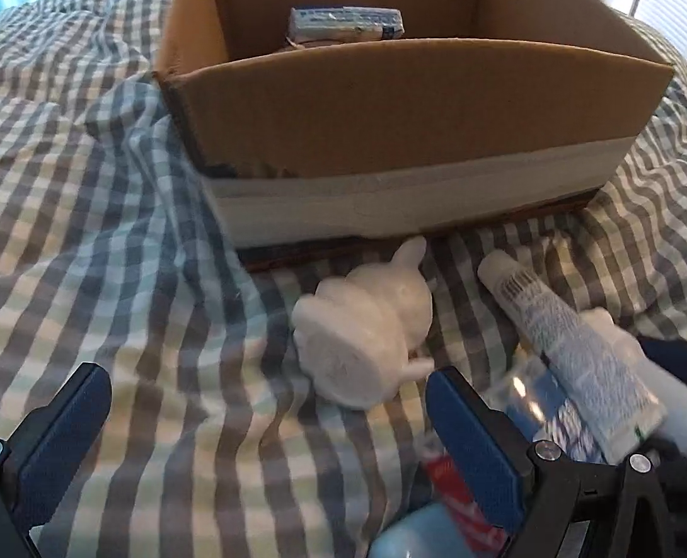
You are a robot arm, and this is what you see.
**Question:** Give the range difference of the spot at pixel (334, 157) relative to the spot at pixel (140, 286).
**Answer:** around -41 millimetres

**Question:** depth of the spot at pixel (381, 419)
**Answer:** around 153 millimetres

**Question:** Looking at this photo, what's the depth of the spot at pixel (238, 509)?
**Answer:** around 102 millimetres

